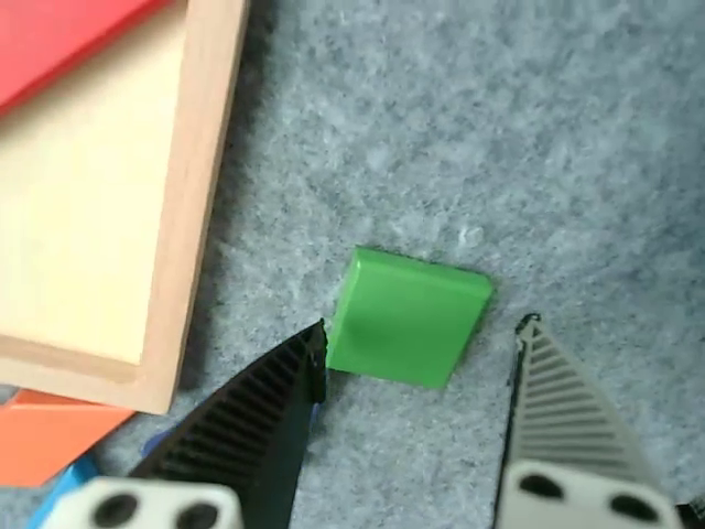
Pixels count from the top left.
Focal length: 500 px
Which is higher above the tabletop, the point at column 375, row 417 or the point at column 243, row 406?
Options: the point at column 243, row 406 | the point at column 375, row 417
the point at column 243, row 406
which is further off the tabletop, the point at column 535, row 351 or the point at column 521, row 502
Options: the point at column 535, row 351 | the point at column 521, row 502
the point at column 521, row 502
